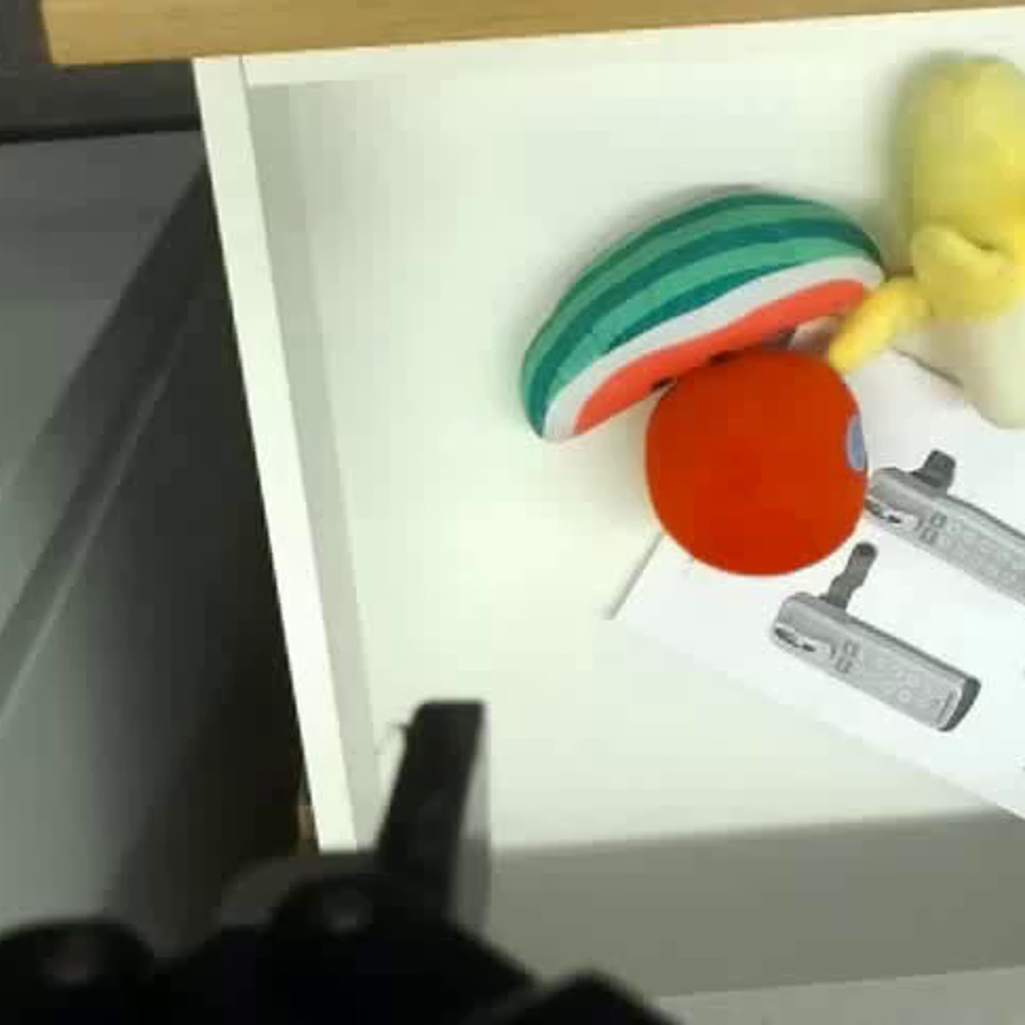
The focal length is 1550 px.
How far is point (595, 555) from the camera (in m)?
0.613
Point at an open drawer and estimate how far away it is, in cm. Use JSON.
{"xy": [424, 637], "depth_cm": 62.5}
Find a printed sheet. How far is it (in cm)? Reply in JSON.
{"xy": [952, 583], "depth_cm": 62.5}
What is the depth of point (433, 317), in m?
0.562
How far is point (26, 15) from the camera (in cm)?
116.0
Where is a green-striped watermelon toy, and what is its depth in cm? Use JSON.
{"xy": [699, 300], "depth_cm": 51.2}
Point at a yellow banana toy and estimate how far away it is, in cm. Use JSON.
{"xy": [994, 239], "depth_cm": 51.0}
